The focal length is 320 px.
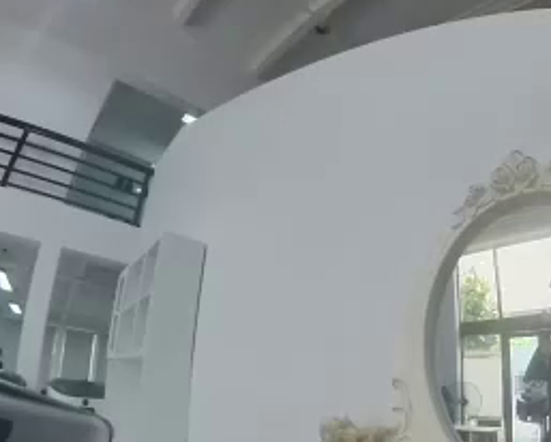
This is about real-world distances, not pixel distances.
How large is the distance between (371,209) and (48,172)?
3.386 meters

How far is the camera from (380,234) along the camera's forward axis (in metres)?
0.838

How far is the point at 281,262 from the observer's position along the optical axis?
1148mm

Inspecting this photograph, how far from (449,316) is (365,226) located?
368mm

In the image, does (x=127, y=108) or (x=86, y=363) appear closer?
(x=86, y=363)

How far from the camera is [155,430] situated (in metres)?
1.251

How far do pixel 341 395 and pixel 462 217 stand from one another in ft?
1.715

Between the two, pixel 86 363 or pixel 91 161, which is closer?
pixel 86 363

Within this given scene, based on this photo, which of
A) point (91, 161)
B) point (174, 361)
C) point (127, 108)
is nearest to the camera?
point (174, 361)

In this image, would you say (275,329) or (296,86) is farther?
(296,86)

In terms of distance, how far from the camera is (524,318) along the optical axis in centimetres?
47.7

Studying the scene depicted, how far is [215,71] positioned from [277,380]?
4696 mm

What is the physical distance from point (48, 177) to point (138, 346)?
2485mm

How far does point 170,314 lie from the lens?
4.983 ft

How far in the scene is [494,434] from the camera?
16.33 inches

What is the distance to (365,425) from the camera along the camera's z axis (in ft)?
2.080

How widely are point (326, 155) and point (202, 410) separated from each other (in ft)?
3.818

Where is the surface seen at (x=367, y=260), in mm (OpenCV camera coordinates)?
(243, 99, 838)

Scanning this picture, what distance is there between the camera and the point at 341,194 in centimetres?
102.9

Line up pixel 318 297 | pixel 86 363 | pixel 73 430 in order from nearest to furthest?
pixel 73 430 → pixel 318 297 → pixel 86 363

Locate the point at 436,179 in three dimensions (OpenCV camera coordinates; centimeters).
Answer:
(39.0, -12.0, 76.6)

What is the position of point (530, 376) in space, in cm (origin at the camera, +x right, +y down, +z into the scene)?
(45.5, 24.9, 42.0)

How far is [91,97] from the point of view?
12.006 feet
